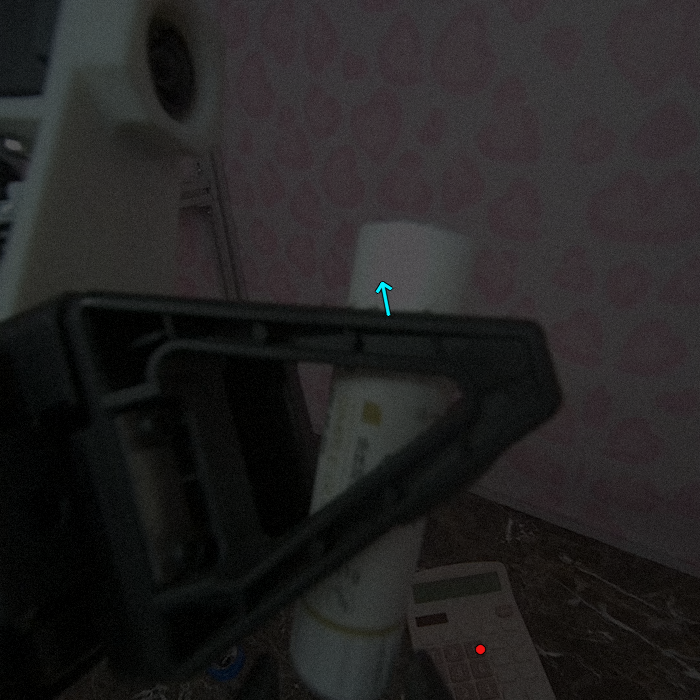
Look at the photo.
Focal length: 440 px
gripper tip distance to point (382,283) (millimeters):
71
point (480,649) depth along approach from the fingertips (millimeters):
219
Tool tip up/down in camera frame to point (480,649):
down
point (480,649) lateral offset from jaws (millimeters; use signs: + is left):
-146
